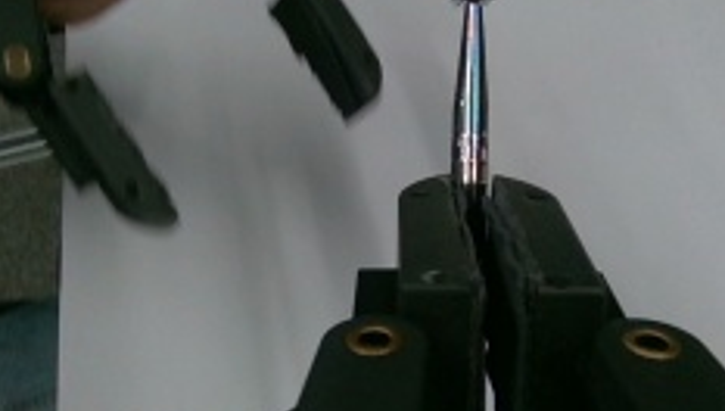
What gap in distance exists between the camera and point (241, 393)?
254mm

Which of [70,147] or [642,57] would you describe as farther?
[642,57]

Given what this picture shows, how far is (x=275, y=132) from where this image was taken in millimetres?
330

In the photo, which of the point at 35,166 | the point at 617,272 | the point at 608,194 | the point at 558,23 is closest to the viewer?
the point at 617,272

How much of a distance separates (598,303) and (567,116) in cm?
25.5

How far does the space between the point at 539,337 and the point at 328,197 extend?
233 millimetres

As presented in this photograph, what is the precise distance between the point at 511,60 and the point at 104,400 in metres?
0.24

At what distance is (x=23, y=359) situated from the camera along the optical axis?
392 mm

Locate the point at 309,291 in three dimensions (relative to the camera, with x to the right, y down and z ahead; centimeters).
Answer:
(-2.1, 3.4, 27.6)

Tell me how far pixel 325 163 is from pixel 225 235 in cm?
5.5

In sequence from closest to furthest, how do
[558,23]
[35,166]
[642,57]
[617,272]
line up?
[617,272] < [642,57] < [558,23] < [35,166]

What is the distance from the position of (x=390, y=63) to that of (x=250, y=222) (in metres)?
0.11

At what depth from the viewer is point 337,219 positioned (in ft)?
0.97

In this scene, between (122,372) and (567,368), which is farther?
(122,372)

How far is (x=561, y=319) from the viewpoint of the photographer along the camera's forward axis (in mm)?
71

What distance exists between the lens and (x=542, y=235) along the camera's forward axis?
8.3 centimetres

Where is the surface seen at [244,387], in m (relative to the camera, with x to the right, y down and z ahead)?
(-0.043, 0.067, 0.256)

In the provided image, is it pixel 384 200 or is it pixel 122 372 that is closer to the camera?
pixel 122 372

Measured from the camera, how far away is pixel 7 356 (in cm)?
39.5

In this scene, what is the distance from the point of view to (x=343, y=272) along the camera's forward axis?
27.9cm

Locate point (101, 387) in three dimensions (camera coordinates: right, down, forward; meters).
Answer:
(-0.098, 0.069, 0.264)

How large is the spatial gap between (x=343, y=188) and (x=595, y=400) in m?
0.24

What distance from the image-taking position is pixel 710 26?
1.090 ft
